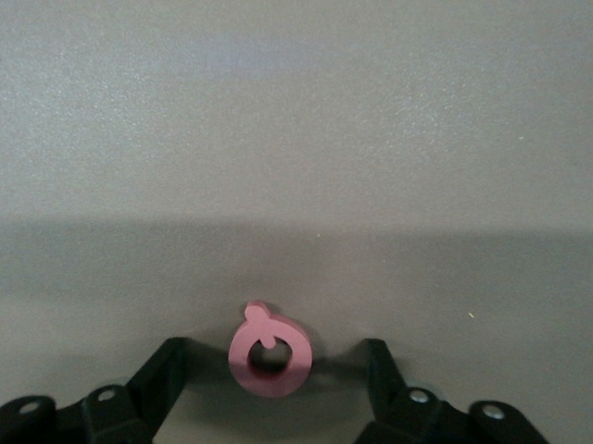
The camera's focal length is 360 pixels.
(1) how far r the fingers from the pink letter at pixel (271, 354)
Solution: 0.020 metres
